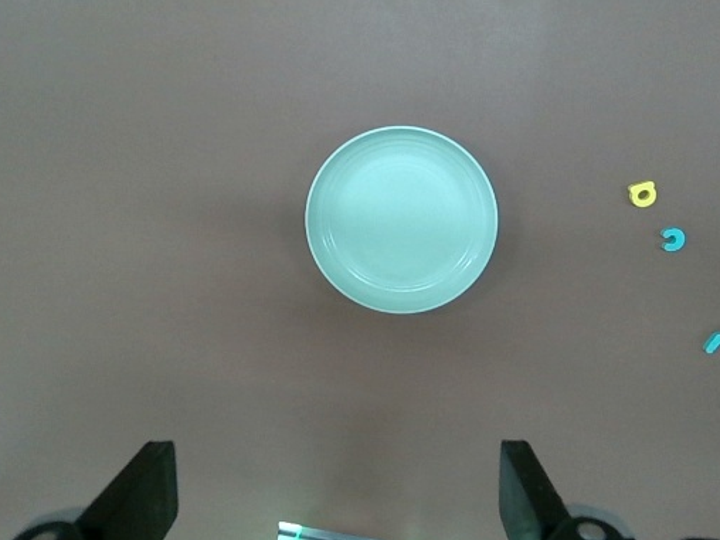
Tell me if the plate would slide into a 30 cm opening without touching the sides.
yes
